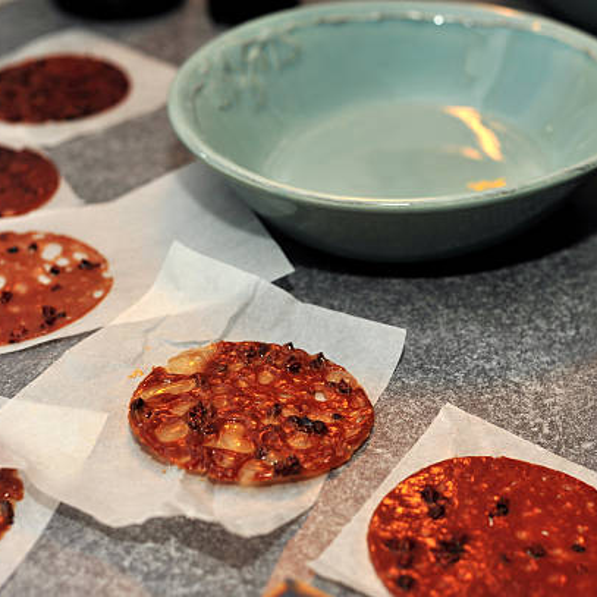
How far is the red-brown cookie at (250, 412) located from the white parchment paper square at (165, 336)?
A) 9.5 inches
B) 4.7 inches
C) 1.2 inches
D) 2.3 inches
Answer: D)
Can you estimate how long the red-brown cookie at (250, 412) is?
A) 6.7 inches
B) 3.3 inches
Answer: B)
